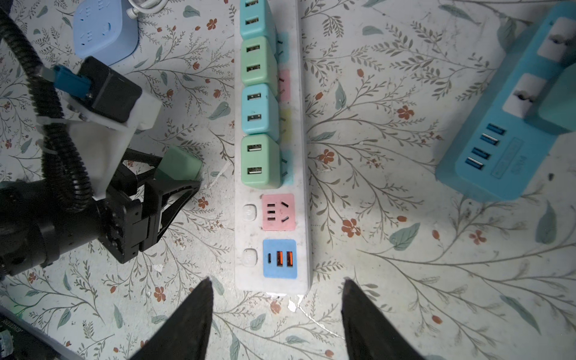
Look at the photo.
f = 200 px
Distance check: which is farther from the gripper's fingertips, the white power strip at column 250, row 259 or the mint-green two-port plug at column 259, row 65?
The mint-green two-port plug
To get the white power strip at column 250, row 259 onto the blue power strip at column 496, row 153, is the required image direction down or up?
Up
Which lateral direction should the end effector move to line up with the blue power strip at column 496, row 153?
Right
